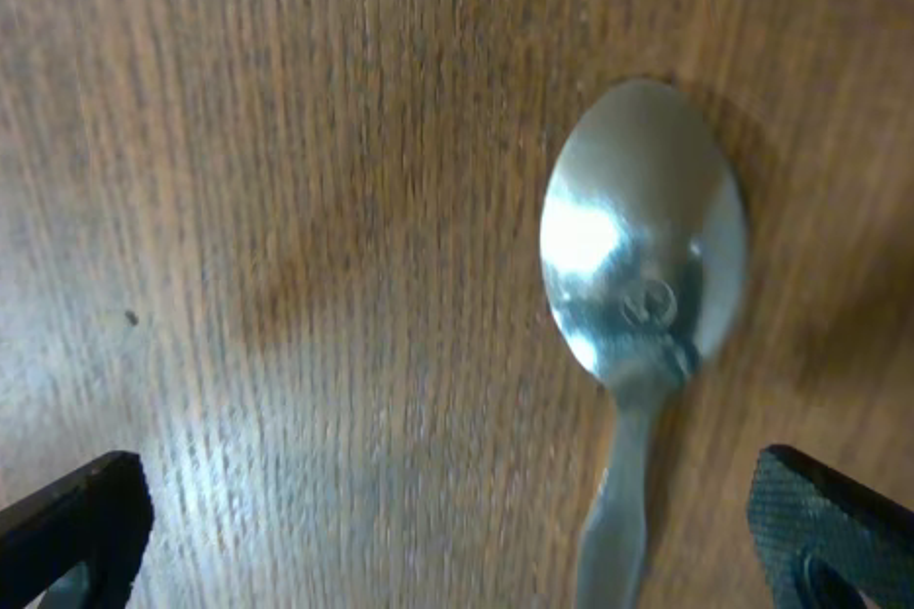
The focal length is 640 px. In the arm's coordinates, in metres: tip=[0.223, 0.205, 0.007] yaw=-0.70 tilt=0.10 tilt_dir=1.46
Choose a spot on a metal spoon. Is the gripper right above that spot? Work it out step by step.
Metal spoon: at (640, 224)
Going straight down, the gripper lands at: (455, 409)
Offset right in the image ≈ 0.027 m
Offset up in the image ≈ 0.037 m
Image right, in the arm's axes = (cos(yaw), sin(yaw)) = (cos(-0.70), sin(-0.70)) = (0.765, -0.644)
Image up, in the arm's axes = (-sin(yaw), cos(yaw)) = (0.644, 0.765)
Move = offset right · image right + offset up · image up = 0.027 · (0.765, -0.644) + 0.037 · (0.644, 0.765) = (0.044, 0.011) m
New position = tip + move = (0.223, 0.205) + (0.044, 0.011) = (0.267, 0.216) m
Length of the move = √(0.044² + 0.011²) = 0.045 m
Lined up (within 0.02 m)? 0.045 ≥ 0.02, so no
